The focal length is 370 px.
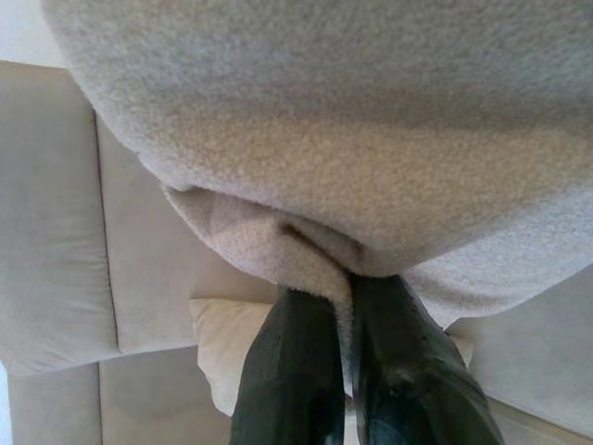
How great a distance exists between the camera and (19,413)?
98.9 cm

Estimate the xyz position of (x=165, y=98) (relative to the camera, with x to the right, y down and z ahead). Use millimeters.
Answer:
(-20, -20, 57)

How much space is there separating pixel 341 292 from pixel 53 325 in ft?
2.697

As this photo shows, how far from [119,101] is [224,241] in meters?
0.030

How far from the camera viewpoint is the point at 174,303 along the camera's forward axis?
2.556 feet

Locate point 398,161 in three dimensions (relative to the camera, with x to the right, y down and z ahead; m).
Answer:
(0.016, -0.010, 0.057)

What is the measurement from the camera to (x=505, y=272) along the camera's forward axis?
10.1cm

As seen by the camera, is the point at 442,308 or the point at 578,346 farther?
the point at 578,346

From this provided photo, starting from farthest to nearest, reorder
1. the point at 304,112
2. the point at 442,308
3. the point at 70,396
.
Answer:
the point at 70,396 > the point at 442,308 > the point at 304,112

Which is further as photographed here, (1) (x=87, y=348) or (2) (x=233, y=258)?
(1) (x=87, y=348)

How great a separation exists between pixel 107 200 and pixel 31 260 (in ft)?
0.557

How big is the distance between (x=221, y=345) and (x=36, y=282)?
0.364m

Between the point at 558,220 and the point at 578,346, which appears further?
the point at 578,346

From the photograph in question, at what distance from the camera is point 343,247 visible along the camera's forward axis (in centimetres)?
6.5

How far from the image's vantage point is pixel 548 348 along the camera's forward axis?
475 mm

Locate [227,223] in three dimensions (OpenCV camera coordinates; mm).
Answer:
(-13, 0, 70)

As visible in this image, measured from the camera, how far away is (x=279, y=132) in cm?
5.8

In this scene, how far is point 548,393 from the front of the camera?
1.587ft

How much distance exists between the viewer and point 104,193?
72.0 centimetres

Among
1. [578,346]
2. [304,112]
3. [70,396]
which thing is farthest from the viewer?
[70,396]

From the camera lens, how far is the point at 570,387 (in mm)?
464

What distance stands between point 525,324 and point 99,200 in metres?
0.744

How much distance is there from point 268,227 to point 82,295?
0.791 metres
